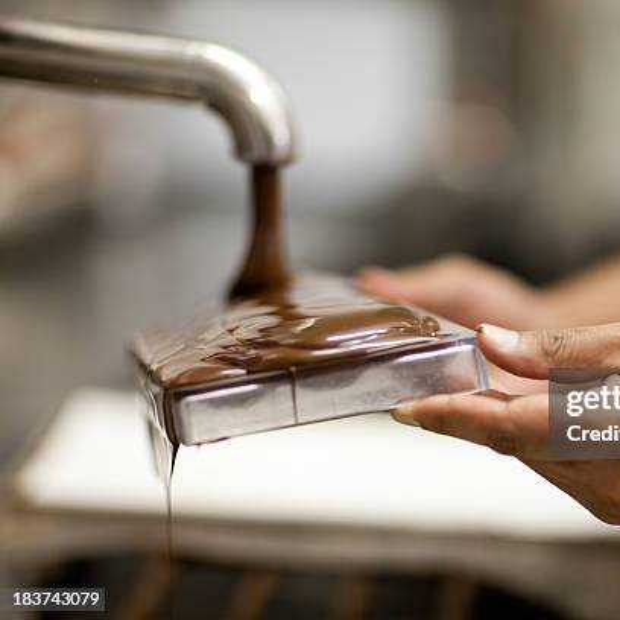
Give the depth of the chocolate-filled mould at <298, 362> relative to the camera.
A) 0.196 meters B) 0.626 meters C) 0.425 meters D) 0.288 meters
B
